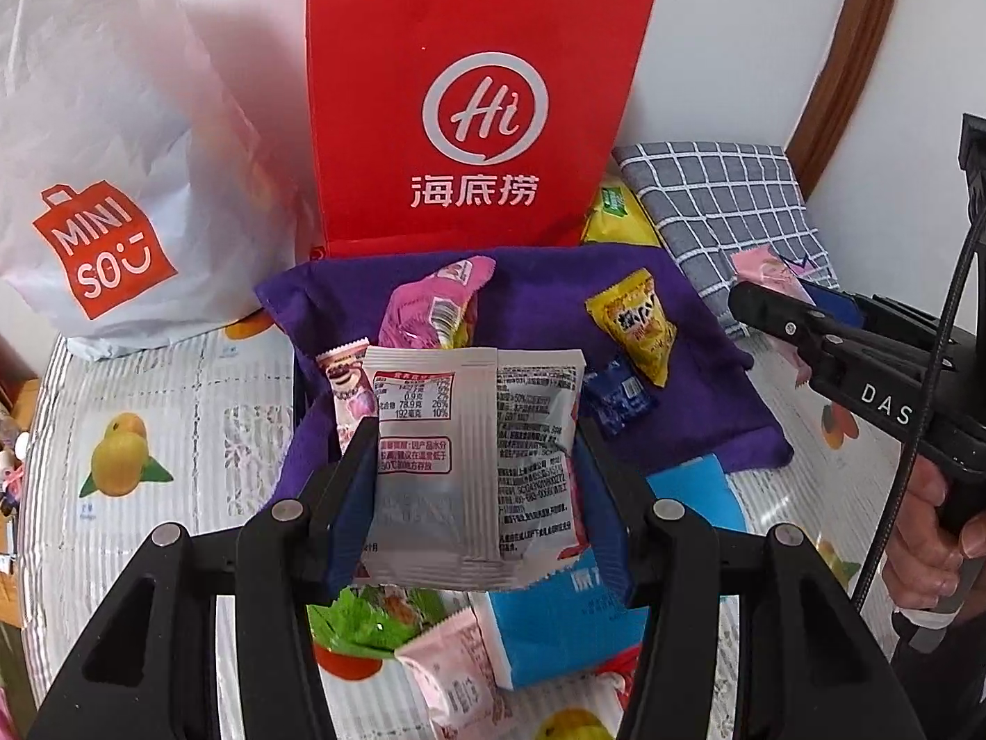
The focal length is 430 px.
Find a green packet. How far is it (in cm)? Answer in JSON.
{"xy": [370, 622], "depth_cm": 15.1}
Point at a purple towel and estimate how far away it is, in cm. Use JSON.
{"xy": [709, 408], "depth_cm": 30.4}
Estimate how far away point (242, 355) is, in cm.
28.3
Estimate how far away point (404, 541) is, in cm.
9.9
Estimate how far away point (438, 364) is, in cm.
11.2
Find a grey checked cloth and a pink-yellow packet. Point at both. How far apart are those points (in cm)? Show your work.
Grey checked cloth: pixel (713, 201), depth ≈ 42.3 cm
Pink-yellow packet: pixel (431, 311), depth ≈ 24.6 cm
Offset in the image plane ≈ 32.5 cm
Depth offset = 42.3 − 24.6 = 17.7 cm
Total distance = √(offset in the image plane² + depth offset²) = √(32.5² + 17.7²) = 37.0 cm
